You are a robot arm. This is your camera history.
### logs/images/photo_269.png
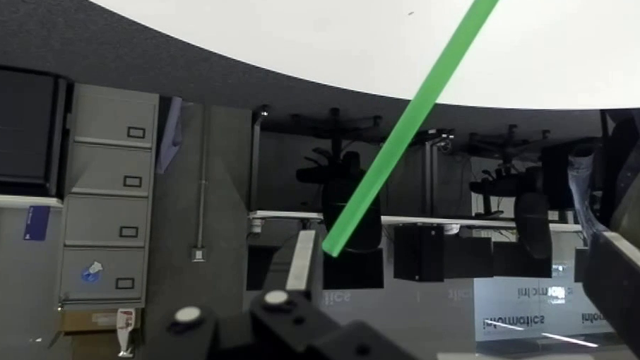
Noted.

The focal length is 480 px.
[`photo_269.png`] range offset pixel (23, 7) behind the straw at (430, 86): 1.9 m
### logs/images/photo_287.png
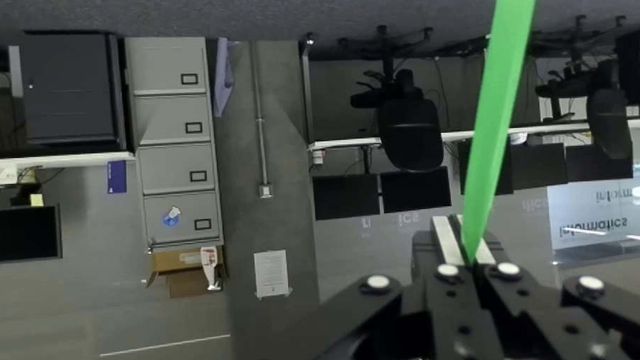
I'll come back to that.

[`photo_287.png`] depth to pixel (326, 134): 3.8 m
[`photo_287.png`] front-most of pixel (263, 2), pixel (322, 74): pixel (263, 2)
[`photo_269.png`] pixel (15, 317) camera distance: 3.3 m
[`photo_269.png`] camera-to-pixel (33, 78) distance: 2.8 m
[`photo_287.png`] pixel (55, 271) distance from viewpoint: 3.6 m
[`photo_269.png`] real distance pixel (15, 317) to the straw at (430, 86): 3.9 m
